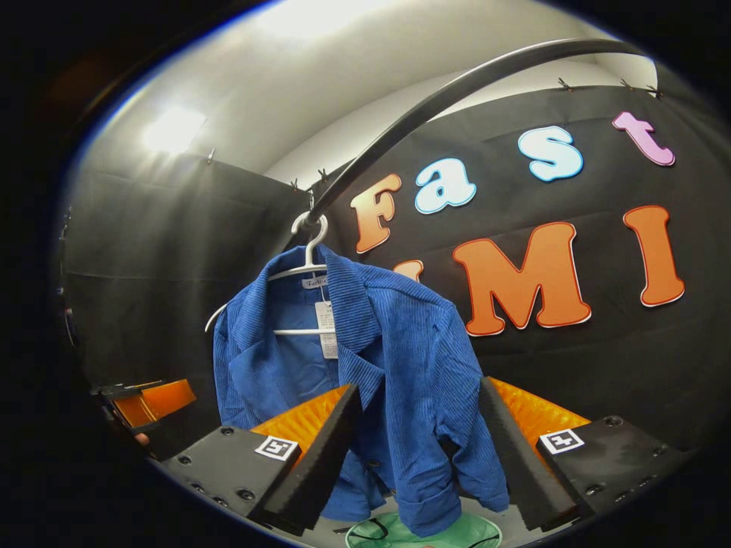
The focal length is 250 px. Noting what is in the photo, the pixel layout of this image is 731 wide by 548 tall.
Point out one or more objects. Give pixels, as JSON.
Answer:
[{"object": "green hamper", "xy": [410, 539]}]

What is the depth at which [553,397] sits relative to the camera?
44.5 centimetres

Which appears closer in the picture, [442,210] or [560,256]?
[560,256]

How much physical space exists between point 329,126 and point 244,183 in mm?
1323

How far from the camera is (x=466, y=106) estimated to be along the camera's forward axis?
71.9 cm

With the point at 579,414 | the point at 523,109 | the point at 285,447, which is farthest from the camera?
the point at 523,109

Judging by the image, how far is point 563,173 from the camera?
17.80 inches

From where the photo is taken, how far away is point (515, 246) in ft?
1.871

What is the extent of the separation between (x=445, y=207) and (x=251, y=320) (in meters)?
0.685

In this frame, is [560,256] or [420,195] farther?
[420,195]

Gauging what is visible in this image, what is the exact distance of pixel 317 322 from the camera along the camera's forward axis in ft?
1.139

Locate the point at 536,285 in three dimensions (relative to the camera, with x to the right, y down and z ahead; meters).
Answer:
(0.445, 0.034, 0.523)

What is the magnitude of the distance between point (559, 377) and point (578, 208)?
534 millimetres

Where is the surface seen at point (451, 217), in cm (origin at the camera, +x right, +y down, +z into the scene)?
(27.0, -20.9, 72.2)

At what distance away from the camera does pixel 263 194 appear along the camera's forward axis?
43.15 inches

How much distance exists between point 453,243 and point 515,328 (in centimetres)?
35.2

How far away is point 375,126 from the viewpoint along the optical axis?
1434mm

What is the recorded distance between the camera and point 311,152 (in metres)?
1.970
